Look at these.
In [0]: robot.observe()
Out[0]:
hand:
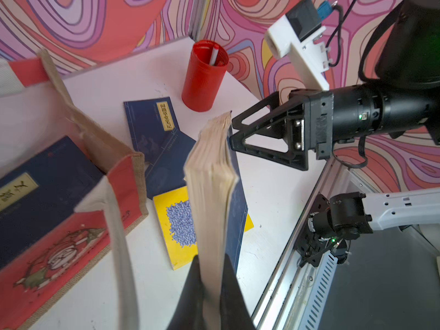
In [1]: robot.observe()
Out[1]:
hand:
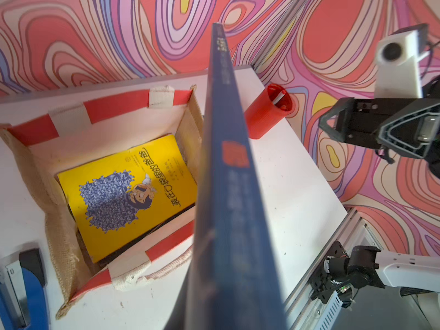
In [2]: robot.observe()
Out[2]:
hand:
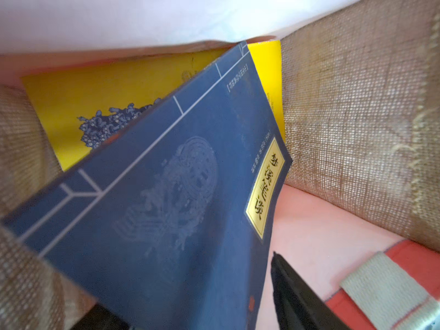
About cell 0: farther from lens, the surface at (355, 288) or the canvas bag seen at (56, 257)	The surface at (355, 288).
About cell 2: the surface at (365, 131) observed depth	14.7 cm.
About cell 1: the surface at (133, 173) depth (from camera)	33.8 cm.
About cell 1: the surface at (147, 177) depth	34.9 cm.
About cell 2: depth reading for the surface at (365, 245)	15.6 cm.
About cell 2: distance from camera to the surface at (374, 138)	14.4 cm.
